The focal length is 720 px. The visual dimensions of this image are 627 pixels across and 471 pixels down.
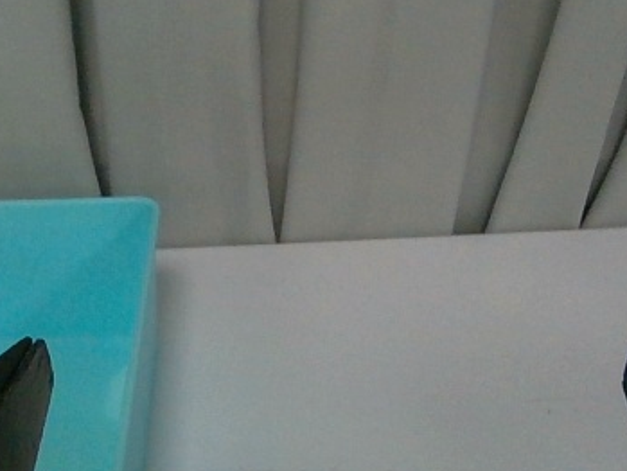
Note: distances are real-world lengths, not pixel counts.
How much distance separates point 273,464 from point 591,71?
1.081 ft

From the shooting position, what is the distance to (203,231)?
1.747ft

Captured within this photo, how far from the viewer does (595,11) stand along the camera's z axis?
463 millimetres

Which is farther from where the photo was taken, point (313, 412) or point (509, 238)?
point (509, 238)

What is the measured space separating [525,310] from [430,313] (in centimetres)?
6.7

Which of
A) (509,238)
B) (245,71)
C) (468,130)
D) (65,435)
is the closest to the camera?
(65,435)

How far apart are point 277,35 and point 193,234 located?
0.165m

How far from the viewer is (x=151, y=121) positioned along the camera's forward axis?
0.464 metres

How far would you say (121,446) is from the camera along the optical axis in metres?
0.281

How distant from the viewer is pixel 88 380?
42.9cm

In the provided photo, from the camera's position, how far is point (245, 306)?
0.491 meters

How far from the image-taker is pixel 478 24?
0.454 metres

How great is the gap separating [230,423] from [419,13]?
0.270 metres

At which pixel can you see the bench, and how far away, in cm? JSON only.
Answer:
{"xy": [442, 398], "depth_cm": 43.9}

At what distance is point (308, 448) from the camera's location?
40.3cm

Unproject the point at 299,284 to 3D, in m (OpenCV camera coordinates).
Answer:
(-0.011, 0.034, 0.513)

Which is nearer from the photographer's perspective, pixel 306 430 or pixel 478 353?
pixel 306 430

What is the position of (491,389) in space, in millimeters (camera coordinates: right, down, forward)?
(106, 92, 447)
